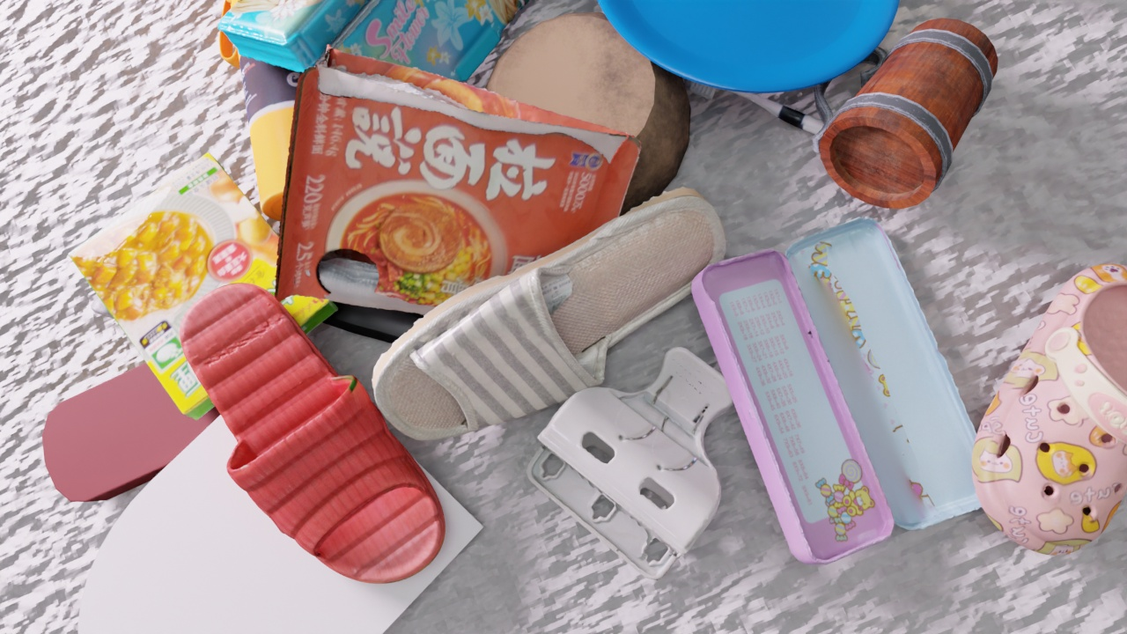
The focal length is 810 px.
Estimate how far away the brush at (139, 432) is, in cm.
63.6
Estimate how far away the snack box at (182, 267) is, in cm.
61.5
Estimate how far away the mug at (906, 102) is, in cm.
55.7
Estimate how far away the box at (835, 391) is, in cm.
55.3
